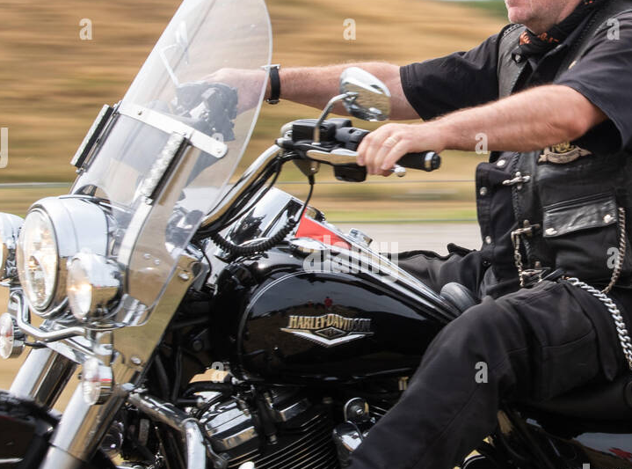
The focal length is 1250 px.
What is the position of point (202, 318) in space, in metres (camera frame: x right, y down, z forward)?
(-0.23, 0.17, 2.57)

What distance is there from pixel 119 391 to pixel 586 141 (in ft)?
3.73

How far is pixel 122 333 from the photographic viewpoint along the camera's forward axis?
2380 millimetres

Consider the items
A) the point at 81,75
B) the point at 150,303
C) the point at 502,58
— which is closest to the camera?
the point at 150,303

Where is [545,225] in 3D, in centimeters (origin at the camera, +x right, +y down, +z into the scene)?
(52, -2, 279)

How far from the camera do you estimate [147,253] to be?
7.82 feet

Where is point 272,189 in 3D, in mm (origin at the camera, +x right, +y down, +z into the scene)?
(-96, -98, 2743)

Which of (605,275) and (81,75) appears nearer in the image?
(605,275)

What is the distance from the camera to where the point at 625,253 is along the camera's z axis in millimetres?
2714

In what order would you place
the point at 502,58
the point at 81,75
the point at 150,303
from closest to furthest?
the point at 150,303, the point at 502,58, the point at 81,75

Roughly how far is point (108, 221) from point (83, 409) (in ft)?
1.20

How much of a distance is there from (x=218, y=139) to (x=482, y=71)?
110 centimetres

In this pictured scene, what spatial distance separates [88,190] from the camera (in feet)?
8.44

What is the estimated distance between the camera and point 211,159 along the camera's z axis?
97.8 inches

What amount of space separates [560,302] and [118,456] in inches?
39.4

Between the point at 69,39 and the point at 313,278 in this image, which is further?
the point at 69,39

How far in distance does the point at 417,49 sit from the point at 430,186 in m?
5.75

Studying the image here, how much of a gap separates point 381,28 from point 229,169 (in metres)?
15.0

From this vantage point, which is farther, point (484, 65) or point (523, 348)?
point (484, 65)

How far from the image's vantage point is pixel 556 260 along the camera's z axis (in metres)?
2.79

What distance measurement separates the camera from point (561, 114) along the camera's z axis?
2.61 m

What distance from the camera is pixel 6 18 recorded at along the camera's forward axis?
15610 mm

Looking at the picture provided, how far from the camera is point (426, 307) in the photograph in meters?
2.68
